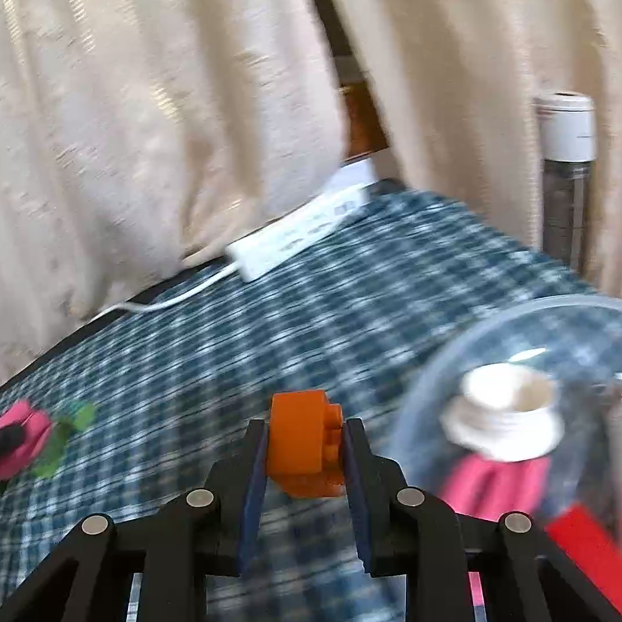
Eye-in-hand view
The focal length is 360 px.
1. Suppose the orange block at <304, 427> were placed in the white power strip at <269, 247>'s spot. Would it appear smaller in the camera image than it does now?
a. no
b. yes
b
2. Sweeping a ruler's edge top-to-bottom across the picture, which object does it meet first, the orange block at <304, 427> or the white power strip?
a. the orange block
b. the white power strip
b
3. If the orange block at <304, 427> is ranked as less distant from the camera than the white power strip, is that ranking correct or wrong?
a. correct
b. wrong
a
